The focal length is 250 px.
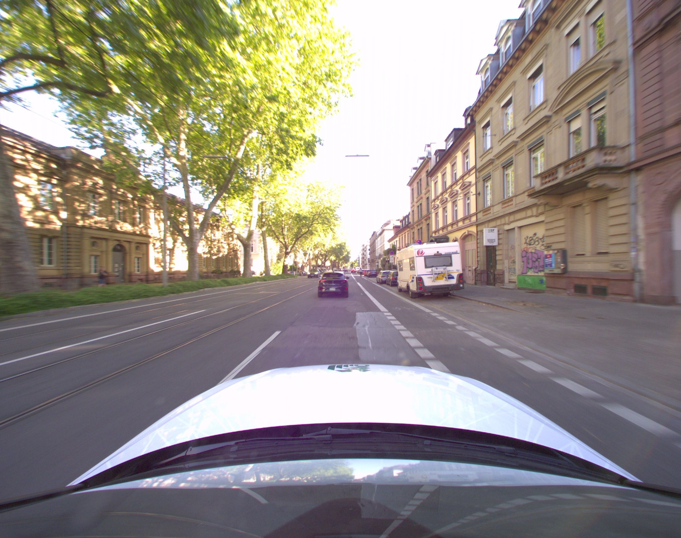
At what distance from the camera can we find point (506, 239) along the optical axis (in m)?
15.8

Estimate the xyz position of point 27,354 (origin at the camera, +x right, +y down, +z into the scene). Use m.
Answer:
(-5.99, 1.62, 4.81)

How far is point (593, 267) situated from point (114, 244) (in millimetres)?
34778

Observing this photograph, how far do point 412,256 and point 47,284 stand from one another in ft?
51.3

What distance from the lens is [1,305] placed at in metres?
8.64

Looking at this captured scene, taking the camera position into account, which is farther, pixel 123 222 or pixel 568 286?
pixel 123 222

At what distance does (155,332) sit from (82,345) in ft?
4.18

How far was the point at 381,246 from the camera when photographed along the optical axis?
78595 mm

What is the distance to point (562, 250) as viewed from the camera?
11025mm

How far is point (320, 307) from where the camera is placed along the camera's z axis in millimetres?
10186

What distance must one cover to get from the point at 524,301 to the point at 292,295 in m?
11.2

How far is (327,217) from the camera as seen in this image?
1617 inches

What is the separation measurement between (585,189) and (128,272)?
115 ft

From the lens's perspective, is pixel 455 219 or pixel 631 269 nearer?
pixel 631 269

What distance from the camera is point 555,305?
8792 millimetres

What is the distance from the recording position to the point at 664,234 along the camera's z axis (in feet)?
25.6

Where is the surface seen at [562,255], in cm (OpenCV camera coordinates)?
(939, -51, 1103)

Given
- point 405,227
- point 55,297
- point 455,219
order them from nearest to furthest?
point 55,297 < point 455,219 < point 405,227

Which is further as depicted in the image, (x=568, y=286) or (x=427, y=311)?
(x=568, y=286)

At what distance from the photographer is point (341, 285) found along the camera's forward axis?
13.5 meters

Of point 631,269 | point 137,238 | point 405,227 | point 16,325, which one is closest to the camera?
point 16,325

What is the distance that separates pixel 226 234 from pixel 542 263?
45.9 meters

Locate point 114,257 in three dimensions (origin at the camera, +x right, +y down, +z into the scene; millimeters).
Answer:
(-22268, -965, 24590)
